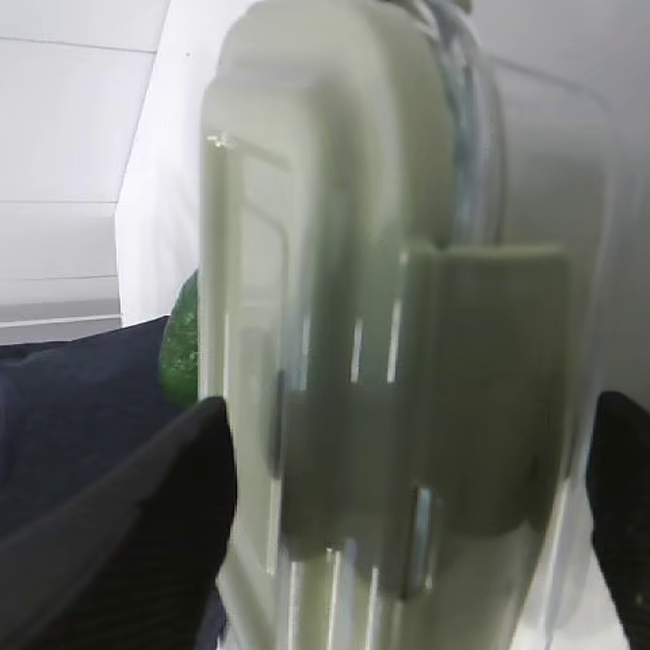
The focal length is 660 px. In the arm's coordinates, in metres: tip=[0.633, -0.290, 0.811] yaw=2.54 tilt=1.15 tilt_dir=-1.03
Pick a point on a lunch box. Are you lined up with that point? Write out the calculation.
Lunch box: at (385, 340)
Where the gripper would land if it went straight down: (553, 419)
Offset right in the image: about 0.025 m (measured in the arm's xy plane; from this camera angle, the point appears left of the landing spot)
Offset up in the image: about 0.021 m
Image right, in the arm's axes = (cos(yaw), sin(yaw)) = (cos(2.54), sin(2.54)) = (-0.824, 0.566)
Image up, in the arm's axes = (-sin(yaw), cos(yaw)) = (-0.566, -0.824)
Move = offset right * image right + offset up * image up = 0.025 * (-0.824, 0.566) + 0.021 * (-0.566, -0.824) = (-0.032, -0.003) m
Goal = tip + move = (0.633, -0.290) + (-0.032, -0.003) = (0.601, -0.293) m
Length of the move = sqrt((-0.032)^2 + (-0.003)^2) = 0.032 m
Lined up (within 0.02 m)? 0.032 >= 0.02, so no
